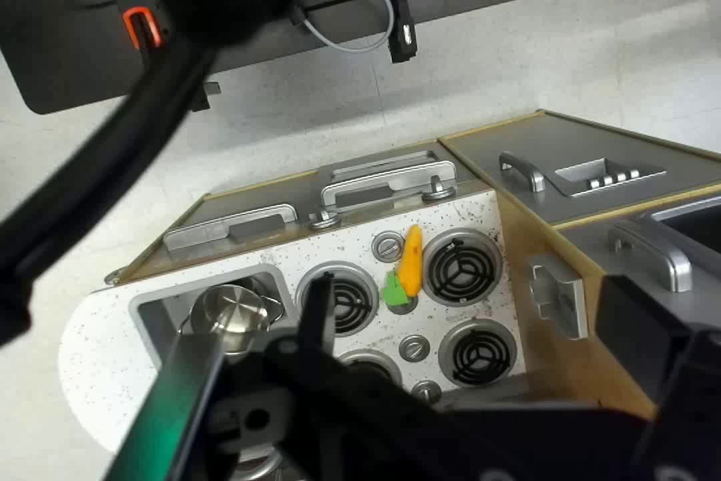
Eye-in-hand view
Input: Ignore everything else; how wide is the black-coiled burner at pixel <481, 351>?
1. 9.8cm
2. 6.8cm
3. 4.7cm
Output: 1
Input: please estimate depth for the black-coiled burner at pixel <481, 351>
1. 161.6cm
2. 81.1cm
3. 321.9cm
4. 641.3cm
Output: 2
